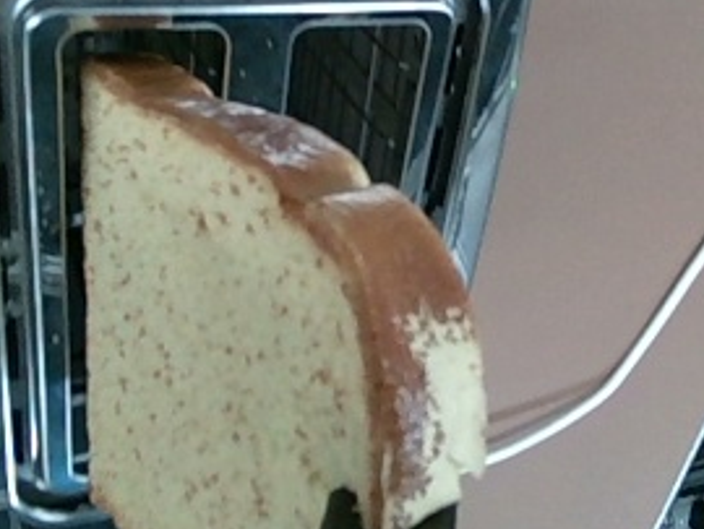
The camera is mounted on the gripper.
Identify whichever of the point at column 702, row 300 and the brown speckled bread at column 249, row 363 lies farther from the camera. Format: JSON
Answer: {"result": "point at column 702, row 300"}
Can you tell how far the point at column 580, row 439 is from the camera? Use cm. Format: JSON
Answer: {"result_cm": 72.9}
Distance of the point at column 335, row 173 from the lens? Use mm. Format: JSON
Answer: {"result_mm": 169}
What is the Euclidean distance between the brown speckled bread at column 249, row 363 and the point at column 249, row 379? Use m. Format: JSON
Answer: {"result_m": 0.003}
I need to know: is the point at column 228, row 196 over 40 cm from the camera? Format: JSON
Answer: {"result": false}
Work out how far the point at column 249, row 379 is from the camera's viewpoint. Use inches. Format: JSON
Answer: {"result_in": 7.2}
